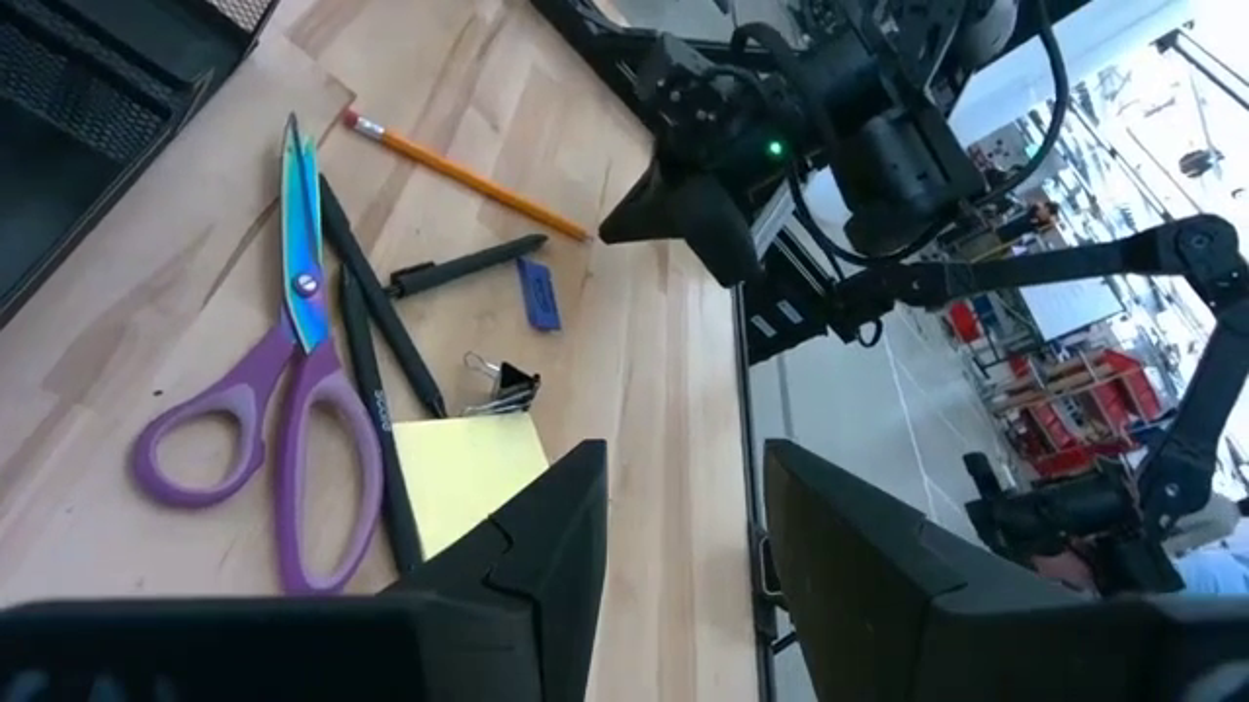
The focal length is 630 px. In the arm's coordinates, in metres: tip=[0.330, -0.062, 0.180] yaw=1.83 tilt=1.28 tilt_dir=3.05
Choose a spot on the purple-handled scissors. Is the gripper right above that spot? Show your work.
Purple-handled scissors: at (293, 422)
Spot straight below the gripper: (230, 683)
Gap right in the image ~ -0.020 m (measured in the arm's xy plane; from this camera angle, the point appears right of the landing spot)
Gap up in the image ~ 0.084 m
Image right, in the arm's axes = (cos(yaw), sin(yaw)) = (cos(1.83), sin(1.83)) = (-0.256, 0.967)
Image up, in the arm's axes = (-sin(yaw), cos(yaw)) = (-0.967, -0.256)
Move = gap right * image right + gap up * image up = -0.020 * (-0.256, 0.967) + 0.084 * (-0.967, -0.256) = (-0.076, -0.041) m
New position = tip + move = (0.330, -0.062) + (-0.076, -0.041) = (0.254, -0.103) m
Length of the move = sqrt((-0.076)**2 + (-0.041)**2) = 0.086 m
Lined up (within 0.02 m)? 0.086 >= 0.02, so no
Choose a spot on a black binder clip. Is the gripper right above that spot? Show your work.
Black binder clip: at (500, 383)
Spot straight below the gripper: (230, 683)
Gap right in the image ~ 0.058 m
Gap up in the image ~ 0.149 m
Image right, in the arm's axes = (cos(yaw), sin(yaw)) = (cos(1.83), sin(1.83)) = (-0.256, 0.967)
Image up, in the arm's axes = (-sin(yaw), cos(yaw)) = (-0.967, -0.256)
Move = gap right * image right + gap up * image up = 0.058 * (-0.256, 0.967) + 0.149 * (-0.967, -0.256) = (-0.159, 0.018) m
New position = tip + move = (0.330, -0.062) + (-0.159, 0.018) = (0.171, -0.044) m
Length of the move = sqrt((-0.159)**2 + 0.018**2) = 0.160 m
Lined up (within 0.02 m)? 0.160 >= 0.02, so no
